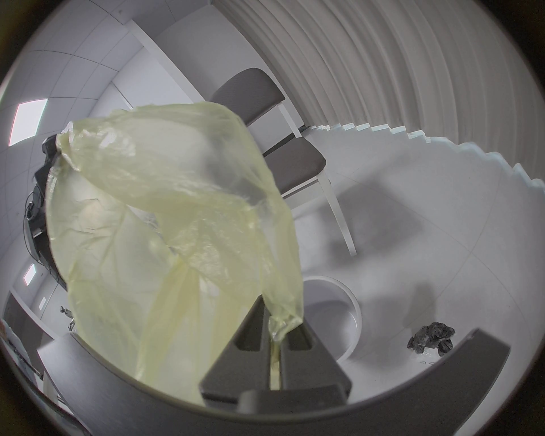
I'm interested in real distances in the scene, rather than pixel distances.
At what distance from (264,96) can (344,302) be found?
0.793 m

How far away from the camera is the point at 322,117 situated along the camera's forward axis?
5.561 ft

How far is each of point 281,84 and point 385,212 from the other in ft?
7.956

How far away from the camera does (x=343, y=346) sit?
349mm

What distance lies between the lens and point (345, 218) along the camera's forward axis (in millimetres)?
700

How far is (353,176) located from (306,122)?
181.5cm

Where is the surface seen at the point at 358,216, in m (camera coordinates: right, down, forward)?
(0.423, -0.009, 0.656)

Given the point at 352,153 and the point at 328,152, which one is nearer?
the point at 352,153

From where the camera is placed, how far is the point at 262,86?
45.3 centimetres

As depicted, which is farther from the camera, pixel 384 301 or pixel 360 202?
pixel 360 202

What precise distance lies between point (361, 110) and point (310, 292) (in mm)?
1606

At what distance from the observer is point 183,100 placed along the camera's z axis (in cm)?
157.3

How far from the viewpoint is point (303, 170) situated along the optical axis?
13.08 inches

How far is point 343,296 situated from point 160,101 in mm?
2962

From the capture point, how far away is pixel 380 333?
1.039ft

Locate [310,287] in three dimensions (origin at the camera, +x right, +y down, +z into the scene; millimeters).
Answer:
(110, 193, 382)

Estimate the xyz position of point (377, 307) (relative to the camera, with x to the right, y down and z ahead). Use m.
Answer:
(0.349, 0.296, 0.376)

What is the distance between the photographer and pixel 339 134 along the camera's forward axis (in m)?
1.435

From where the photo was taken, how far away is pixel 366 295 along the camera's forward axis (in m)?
0.424

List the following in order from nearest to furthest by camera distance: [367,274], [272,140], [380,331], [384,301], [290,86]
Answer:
[380,331] → [384,301] → [367,274] → [290,86] → [272,140]

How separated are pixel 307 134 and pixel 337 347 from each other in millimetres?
2449

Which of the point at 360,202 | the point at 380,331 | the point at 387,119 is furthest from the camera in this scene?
the point at 387,119

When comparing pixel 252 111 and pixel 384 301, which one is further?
pixel 252 111
